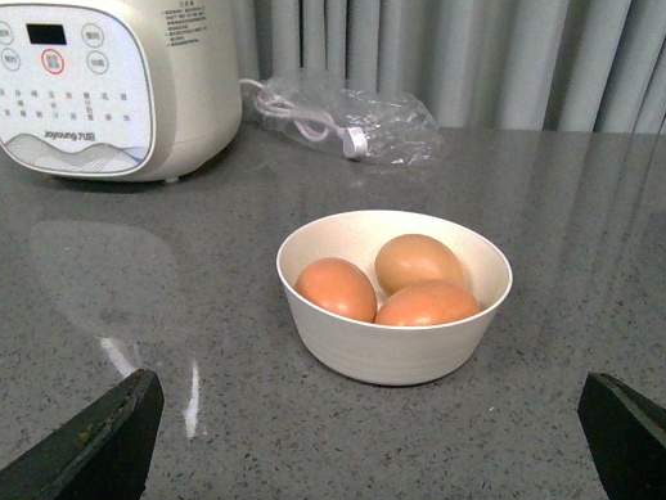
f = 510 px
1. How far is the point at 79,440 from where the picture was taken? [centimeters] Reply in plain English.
The distance between the lens and the point at 79,440 is 7.4 centimetres.
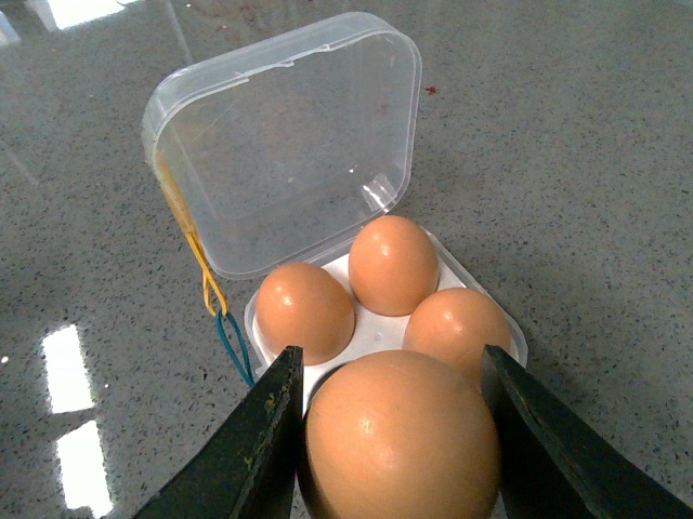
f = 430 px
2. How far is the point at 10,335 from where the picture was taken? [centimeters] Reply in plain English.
The distance between the lens and the point at 10,335 is 24.8 centimetres.
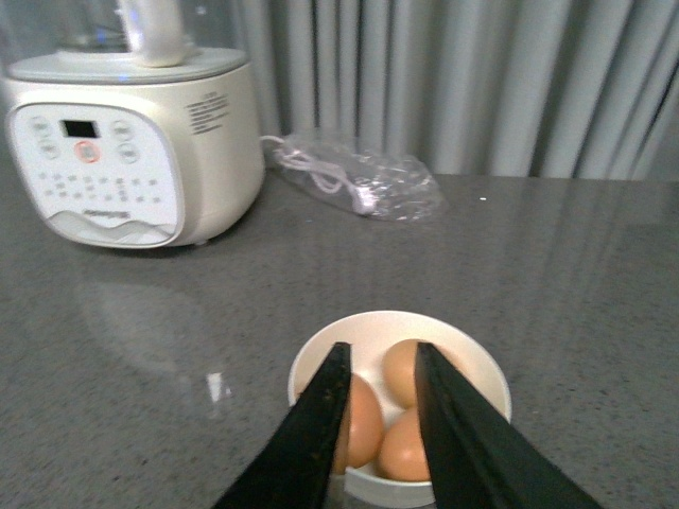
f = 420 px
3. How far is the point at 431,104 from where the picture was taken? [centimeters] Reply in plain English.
The distance between the lens and the point at 431,104 is 61.1 centimetres.
